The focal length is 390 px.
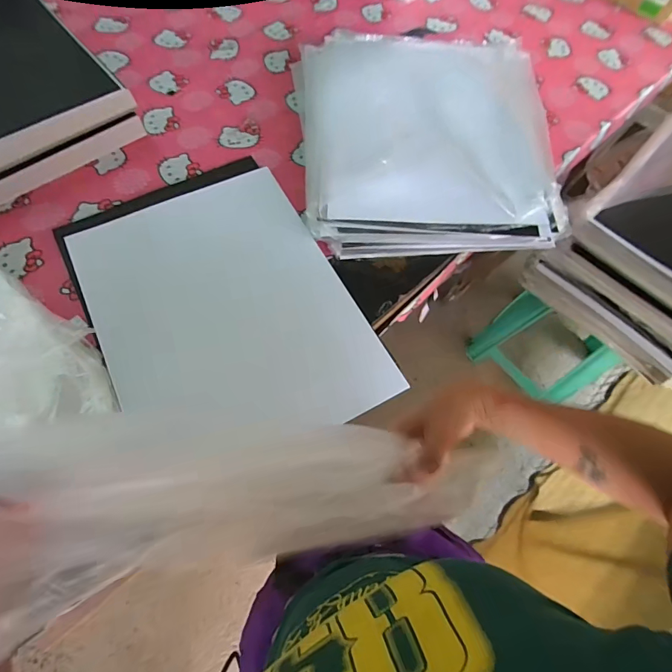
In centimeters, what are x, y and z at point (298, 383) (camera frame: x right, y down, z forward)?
(-6.5, 8.1, 66.3)

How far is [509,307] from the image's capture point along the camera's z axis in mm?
1455

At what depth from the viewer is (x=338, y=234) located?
673 mm

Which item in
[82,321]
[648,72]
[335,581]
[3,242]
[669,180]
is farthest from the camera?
[648,72]

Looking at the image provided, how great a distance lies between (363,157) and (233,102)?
0.375 m

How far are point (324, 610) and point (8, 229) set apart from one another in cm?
82.4

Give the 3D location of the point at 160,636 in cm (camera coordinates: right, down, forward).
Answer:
(-51.5, 88.2, 113.3)

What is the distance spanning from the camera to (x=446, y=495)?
333 mm

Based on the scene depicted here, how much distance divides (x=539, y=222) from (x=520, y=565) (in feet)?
2.474

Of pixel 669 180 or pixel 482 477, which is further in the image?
pixel 482 477

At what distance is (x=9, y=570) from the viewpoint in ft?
0.721

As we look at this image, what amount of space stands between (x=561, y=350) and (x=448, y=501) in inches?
64.07

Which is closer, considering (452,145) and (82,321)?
(82,321)

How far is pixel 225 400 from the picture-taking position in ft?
2.025

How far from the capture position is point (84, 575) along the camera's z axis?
8.48 inches

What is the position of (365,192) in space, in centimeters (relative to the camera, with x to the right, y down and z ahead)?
(5.2, -25.7, 69.5)

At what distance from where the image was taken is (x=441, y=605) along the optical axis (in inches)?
9.24

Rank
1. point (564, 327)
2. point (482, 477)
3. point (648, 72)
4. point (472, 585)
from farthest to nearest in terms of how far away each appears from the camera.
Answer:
point (564, 327), point (482, 477), point (648, 72), point (472, 585)

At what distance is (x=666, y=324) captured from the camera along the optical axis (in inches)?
34.79

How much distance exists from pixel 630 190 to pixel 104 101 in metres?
1.081

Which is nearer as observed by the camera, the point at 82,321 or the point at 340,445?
the point at 340,445

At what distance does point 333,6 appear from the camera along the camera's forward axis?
1.062m

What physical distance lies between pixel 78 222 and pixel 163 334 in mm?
312
